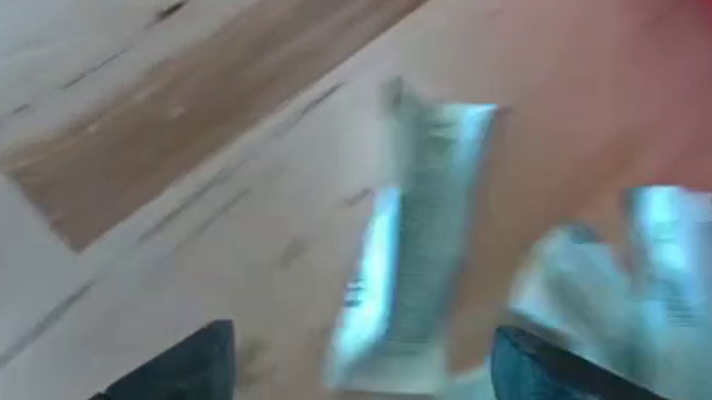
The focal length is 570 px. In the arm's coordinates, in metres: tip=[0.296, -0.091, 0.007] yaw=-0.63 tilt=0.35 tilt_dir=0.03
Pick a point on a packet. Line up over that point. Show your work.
Packet: at (388, 339)
Spot straight below the gripper: (355, 341)
Error right in the picture ≈ 0.007 m
Error up in the picture ≈ 0.000 m
Picture right, in the arm's axes = (cos(yaw), sin(yaw)) = (cos(-0.63), sin(-0.63)) = (0.808, -0.589)
Picture up, in the arm's axes = (-sin(yaw), cos(yaw)) = (0.589, 0.808)
Move = error right × picture right + error up × picture up = 0.007 × (0.808, -0.589) + 0.000 × (0.589, 0.808) = (0.006, -0.004) m
Target = tip + move = (0.296, -0.091) + (0.006, -0.004) = (0.302, -0.095) m
Length of the move = √(0.006² + (-0.004)²) = 0.007 m
Lined up before the move (within 0.02 m)? 0.007 < 0.02, so yes
